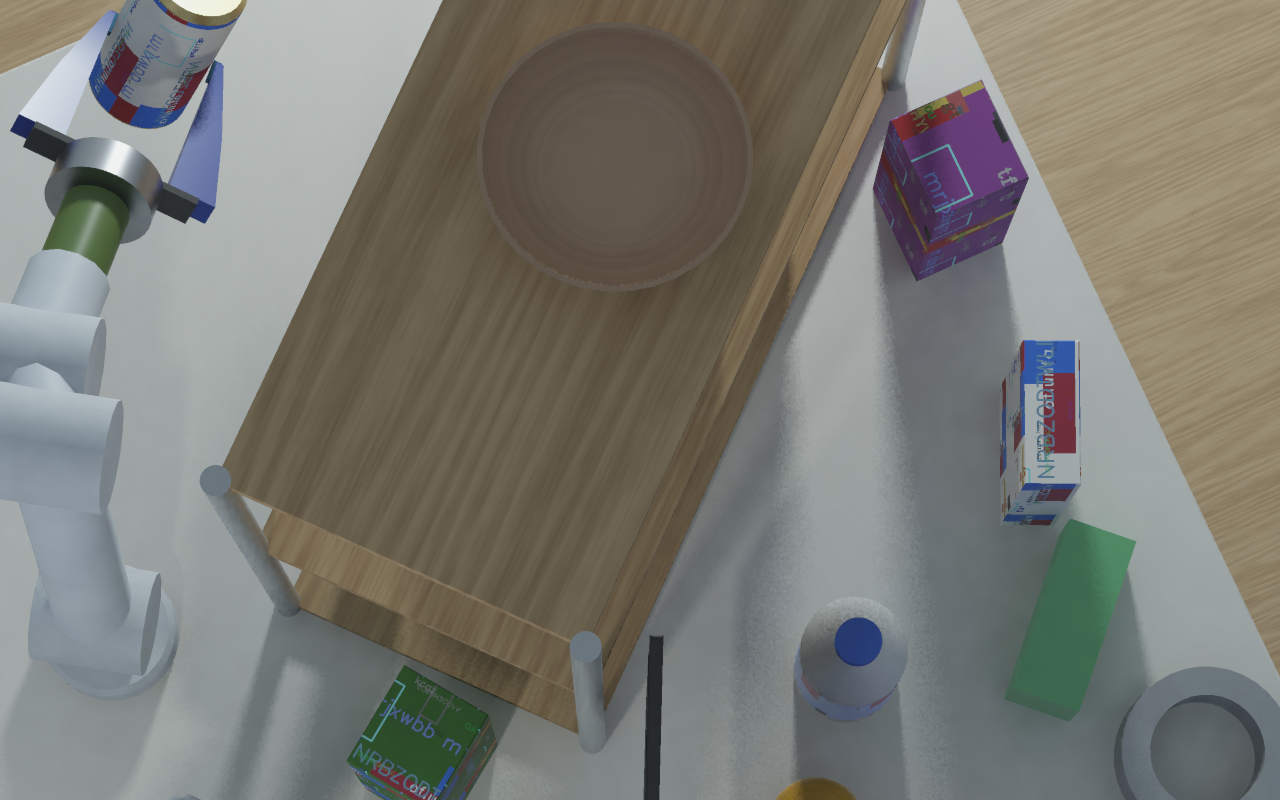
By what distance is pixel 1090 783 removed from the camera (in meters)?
2.953

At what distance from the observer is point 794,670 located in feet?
9.672

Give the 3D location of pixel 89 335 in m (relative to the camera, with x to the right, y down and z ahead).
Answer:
(-0.322, -0.038, 2.579)

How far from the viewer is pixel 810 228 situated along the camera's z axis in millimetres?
3002

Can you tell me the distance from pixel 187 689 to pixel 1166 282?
1299 millimetres

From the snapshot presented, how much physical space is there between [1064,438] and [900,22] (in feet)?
0.958

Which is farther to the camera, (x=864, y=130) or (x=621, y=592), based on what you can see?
(x=864, y=130)

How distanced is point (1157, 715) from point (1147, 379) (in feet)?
3.484

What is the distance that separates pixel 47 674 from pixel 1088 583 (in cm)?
69.9

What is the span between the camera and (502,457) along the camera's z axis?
2440mm

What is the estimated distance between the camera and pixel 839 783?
291.8 centimetres

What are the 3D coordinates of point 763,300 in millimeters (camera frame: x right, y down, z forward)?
(76, -61, 2725)

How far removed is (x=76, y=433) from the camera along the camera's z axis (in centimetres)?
253.1

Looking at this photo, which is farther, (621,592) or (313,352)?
(621,592)

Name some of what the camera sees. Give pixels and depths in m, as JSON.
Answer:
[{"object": "box", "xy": [423, 743], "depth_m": 2.748}]

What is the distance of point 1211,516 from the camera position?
3.923m

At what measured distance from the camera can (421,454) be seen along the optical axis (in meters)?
2.440

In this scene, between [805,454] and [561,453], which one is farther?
[805,454]
